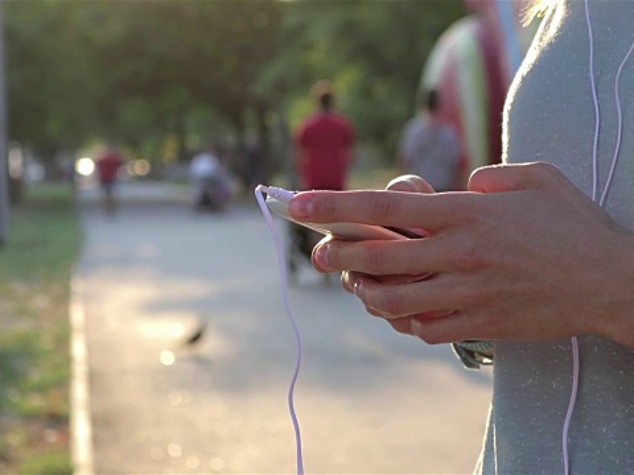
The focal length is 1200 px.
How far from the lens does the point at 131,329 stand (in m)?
10.1

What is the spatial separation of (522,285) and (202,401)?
6008 mm

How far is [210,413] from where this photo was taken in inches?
265

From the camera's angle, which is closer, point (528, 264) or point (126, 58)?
point (528, 264)

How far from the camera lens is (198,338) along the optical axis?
346 inches

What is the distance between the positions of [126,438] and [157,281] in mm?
7945

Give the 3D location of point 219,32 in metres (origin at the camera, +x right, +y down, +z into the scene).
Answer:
(-2.97, -6.29, 36.69)

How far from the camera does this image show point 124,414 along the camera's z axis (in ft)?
22.2

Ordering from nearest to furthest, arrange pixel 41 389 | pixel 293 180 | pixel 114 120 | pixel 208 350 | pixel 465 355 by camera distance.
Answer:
1. pixel 465 355
2. pixel 41 389
3. pixel 208 350
4. pixel 293 180
5. pixel 114 120

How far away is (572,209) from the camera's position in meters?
1.17

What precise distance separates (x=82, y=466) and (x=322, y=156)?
6722 mm

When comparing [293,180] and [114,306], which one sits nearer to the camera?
[114,306]

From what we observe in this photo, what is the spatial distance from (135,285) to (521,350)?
12492mm

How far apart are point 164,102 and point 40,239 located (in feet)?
85.0

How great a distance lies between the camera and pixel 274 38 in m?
35.7

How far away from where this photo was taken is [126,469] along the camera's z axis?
18.5 feet

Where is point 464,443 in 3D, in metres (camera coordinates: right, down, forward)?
(0.72, 1.02, 5.87)

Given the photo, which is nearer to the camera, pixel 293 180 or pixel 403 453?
pixel 403 453

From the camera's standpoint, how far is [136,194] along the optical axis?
45175 mm

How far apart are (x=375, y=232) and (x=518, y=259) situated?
164 millimetres

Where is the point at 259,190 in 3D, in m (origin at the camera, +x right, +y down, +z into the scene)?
(-0.06, -0.05, 1.35)

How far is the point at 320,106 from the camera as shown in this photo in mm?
12002

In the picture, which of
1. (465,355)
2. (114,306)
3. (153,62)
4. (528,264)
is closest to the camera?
(528,264)
